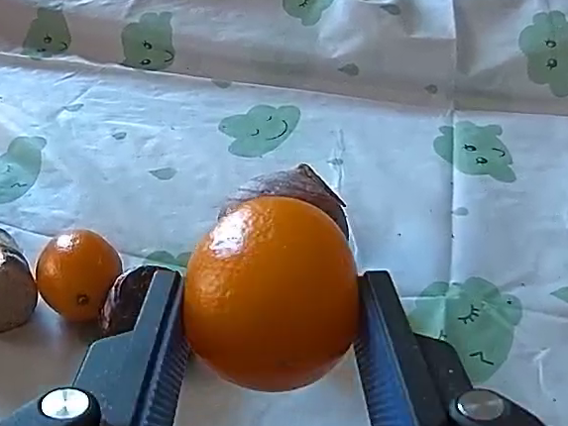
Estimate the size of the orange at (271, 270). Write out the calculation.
True size ~ 3.7 cm
Endpoints: (271, 196), (271, 390)
Apparent size = 390 - 196 = 194 px
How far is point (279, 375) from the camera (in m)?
0.103
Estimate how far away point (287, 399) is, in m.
0.187
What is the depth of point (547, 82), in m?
0.366
